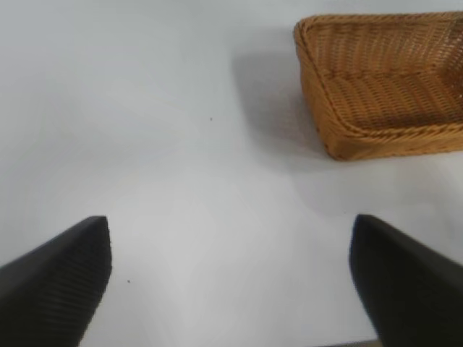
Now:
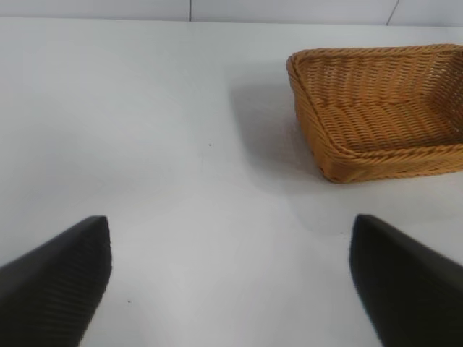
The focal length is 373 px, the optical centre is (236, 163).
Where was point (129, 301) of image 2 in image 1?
[128, 281]
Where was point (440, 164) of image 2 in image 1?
[449, 142]
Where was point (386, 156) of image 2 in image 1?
[395, 135]
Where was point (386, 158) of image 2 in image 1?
[395, 137]
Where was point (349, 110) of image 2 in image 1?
[356, 82]
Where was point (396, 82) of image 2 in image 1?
[408, 52]
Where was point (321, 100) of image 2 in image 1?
[328, 72]
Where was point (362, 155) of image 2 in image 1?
[370, 133]
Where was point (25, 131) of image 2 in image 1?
[17, 100]
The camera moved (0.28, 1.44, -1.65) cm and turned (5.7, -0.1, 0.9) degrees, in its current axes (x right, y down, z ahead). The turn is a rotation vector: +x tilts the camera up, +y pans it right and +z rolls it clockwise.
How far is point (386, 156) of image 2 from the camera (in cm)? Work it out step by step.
Same point in image 1: (395, 135)
Lens distortion: small
Corrected for the turn = (395, 135) rotated by (-5.7, 0.1, -0.9) degrees = (395, 170)
Parallax in y = 170 − 156 = 14 px
Pixels from centre = 170 − 163 = 7 px
Depth = (focal length × move down − pixels from centre × move ahead) / parallax = (373 × 1.44 − 7 × (-1.65)) / 14 = (537.12 − (-11.55)) / 14 = 548.67 / 14 = 39.2 cm
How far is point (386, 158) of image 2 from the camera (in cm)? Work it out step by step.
Same point in image 1: (395, 137)
Lens distortion: small
Corrected for the turn = (395, 137) rotated by (-5.7, 0.1, -0.9) degrees = (395, 172)
Parallax in y = 172 − 158 = 14 px
Pixels from centre = 172 − 163 = 9 px
Depth = (focal length × move down − pixels from centre × move ahead) / parallax = (373 × 1.44 − 9 × (-1.65)) / 14 = (537.12 − (-14.85)) / 14 = 551.97 / 14 = 39.4 cm
